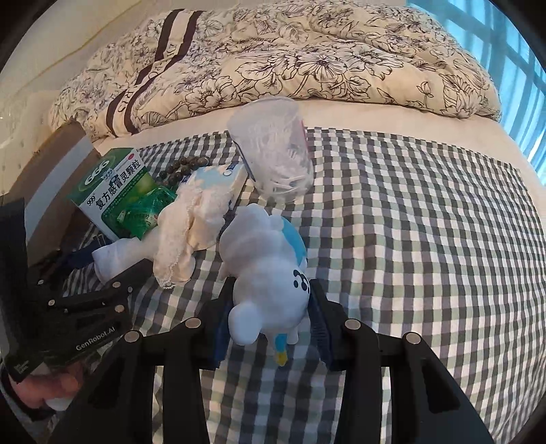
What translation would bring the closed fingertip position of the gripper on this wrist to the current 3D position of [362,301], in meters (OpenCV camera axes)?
(0.064, 0.016, 0.008)

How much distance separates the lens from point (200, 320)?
0.076 m

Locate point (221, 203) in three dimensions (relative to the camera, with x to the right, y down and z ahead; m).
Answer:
(-0.046, -0.023, 0.184)

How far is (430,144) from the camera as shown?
0.213 m

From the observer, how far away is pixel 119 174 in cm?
17.8

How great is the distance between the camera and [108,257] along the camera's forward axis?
0.157 metres

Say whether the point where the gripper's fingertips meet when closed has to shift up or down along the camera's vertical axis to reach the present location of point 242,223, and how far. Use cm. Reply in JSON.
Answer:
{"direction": "up", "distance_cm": 3.9}

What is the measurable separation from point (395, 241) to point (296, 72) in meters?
0.312

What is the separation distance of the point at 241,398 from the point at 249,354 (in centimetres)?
3.6

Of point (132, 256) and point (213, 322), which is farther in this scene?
point (132, 256)

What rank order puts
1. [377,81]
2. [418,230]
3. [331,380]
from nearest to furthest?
[331,380], [418,230], [377,81]

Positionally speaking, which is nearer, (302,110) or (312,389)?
(312,389)

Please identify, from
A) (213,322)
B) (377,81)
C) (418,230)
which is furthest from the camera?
(377,81)

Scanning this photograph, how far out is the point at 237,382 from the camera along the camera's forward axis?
0.121 metres

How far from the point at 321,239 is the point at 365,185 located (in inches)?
2.99

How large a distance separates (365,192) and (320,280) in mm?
99

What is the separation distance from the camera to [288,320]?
0.093 metres

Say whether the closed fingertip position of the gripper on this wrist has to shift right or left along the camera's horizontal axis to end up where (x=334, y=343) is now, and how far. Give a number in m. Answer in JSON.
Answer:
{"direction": "right", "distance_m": 0.022}

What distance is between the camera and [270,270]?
9.3cm

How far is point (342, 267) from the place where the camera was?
0.507ft

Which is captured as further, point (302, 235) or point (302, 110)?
point (302, 110)

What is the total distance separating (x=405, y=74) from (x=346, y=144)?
0.220 metres

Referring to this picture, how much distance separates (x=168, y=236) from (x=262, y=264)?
10.2 cm

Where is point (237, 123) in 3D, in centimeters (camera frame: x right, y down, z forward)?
(-2.9, -8.8, 15.8)

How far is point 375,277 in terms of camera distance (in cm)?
14.4

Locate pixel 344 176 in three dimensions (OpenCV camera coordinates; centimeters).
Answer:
(7.4, -5.5, 20.5)

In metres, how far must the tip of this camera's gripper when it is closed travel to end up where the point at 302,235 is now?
0.064
